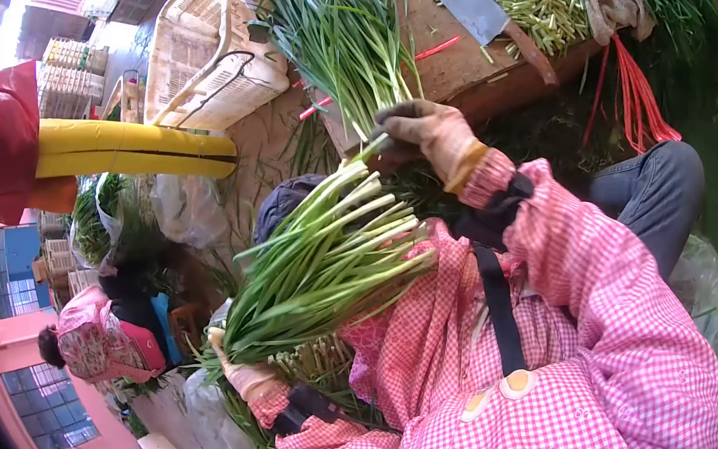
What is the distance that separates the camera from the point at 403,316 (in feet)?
1.065

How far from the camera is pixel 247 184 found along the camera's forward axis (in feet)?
3.181

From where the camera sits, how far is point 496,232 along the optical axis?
0.889ft

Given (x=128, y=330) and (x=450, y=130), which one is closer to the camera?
(x=450, y=130)

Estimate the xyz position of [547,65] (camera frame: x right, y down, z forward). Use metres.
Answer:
(0.280, -0.235, 0.292)

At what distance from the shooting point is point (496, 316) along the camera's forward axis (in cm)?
28.6

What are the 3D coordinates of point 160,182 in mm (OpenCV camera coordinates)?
(-781, -158, 880)

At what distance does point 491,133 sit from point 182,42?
1.226 meters

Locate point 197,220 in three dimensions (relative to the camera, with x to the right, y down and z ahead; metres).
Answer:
(-0.608, -0.012, 0.924)

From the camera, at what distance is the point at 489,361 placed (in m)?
0.265

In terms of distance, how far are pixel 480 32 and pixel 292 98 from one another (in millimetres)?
680

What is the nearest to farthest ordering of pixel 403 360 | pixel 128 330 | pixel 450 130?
pixel 450 130
pixel 403 360
pixel 128 330

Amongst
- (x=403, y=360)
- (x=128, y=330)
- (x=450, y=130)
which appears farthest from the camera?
(x=128, y=330)

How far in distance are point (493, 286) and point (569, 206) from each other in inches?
5.80

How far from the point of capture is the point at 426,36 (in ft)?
1.274

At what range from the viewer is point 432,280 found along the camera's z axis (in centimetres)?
34.1

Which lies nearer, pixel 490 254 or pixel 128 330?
pixel 490 254

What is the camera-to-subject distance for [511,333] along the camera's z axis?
268 millimetres

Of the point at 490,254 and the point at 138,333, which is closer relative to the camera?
the point at 490,254

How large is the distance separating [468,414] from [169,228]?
118.3 cm

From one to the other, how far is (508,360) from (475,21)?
50.1 centimetres

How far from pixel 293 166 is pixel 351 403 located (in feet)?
2.357

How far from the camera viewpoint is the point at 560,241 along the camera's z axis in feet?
0.673
